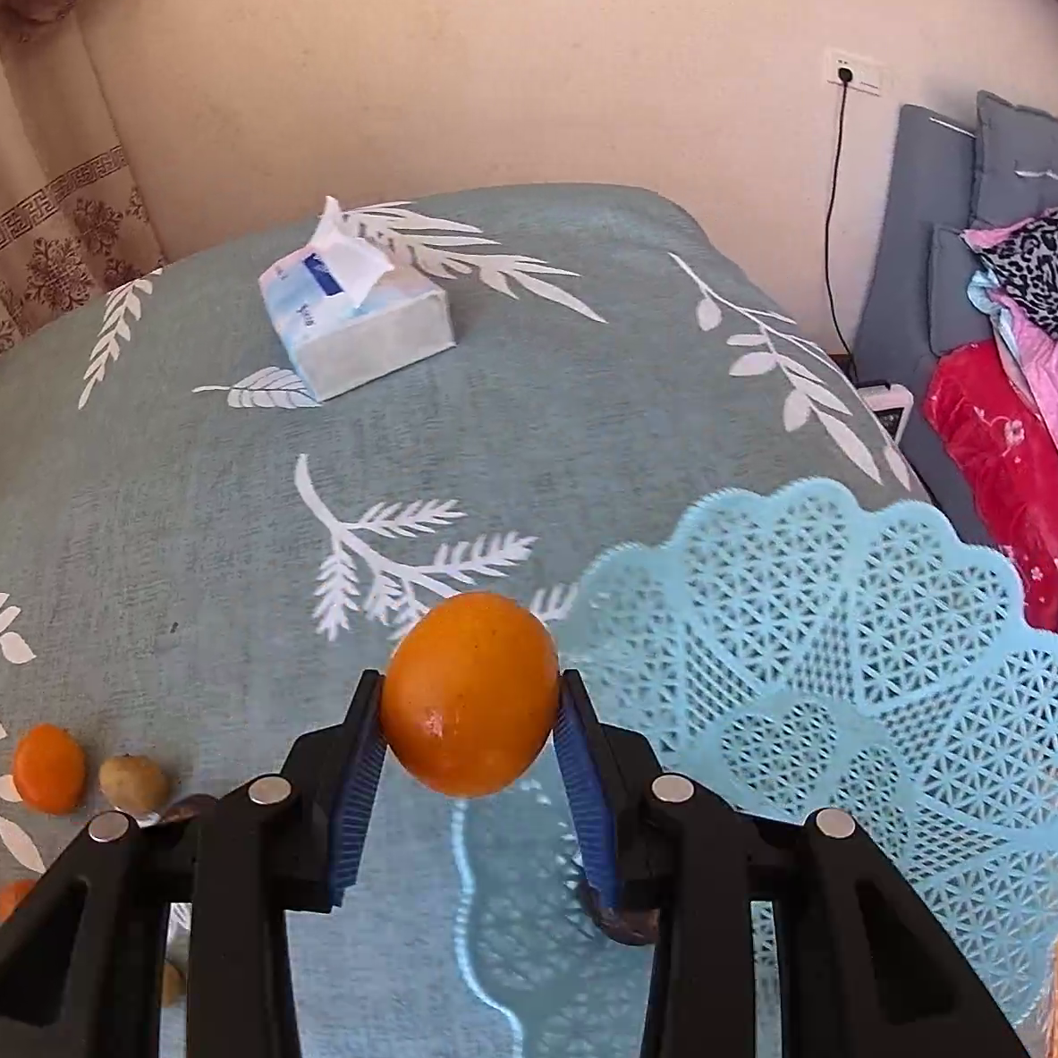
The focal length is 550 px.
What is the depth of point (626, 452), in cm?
25.5
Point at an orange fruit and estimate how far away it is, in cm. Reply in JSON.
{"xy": [469, 688], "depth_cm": 10.3}
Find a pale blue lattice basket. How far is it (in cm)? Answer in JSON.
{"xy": [808, 651], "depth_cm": 17.3}
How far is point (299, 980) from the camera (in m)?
0.14
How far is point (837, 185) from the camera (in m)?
0.86
